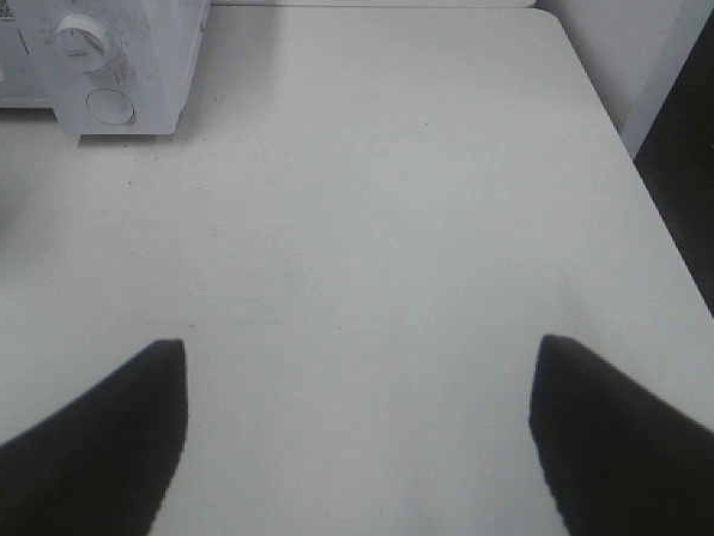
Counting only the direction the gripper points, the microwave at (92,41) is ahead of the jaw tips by 34.5 centimeters.
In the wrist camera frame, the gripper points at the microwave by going up.
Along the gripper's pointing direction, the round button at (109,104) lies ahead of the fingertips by 39.0 centimeters.
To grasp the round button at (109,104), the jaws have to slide left.
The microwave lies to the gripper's left.
